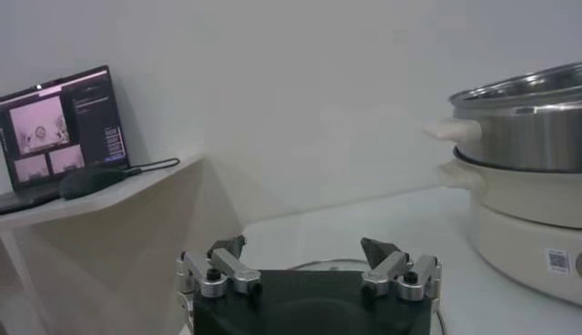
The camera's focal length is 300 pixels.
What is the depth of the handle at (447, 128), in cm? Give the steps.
Actual span ≈ 6.9 cm
Edges: (426, 126), (481, 133)
Apparent span = √((481 - 426)² + (133 - 126)²) = 55 px
Distance = focal length × actual span / apparent span = 300 × 6.9 / 55 = 37.6 cm
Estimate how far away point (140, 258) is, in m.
0.85
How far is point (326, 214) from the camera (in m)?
0.70
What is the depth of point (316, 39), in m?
0.65
